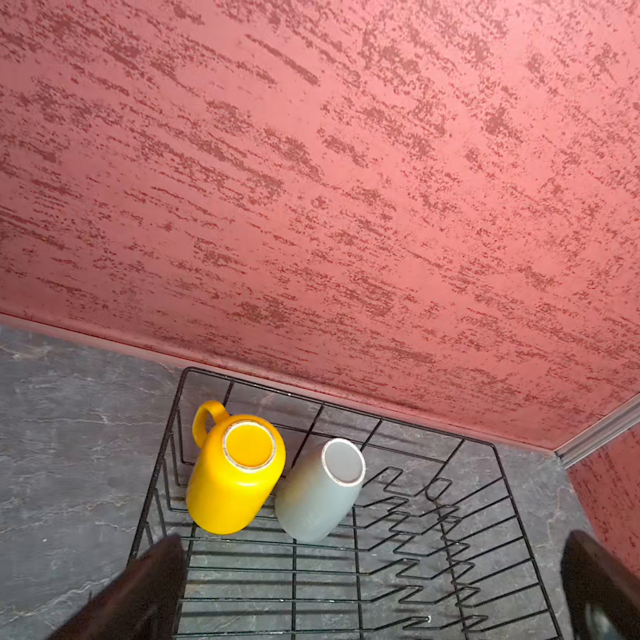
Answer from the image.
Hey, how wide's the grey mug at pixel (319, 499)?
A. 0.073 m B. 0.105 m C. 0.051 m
A.
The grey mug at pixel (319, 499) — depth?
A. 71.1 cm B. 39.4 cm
B.
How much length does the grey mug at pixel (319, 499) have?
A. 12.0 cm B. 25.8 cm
A.
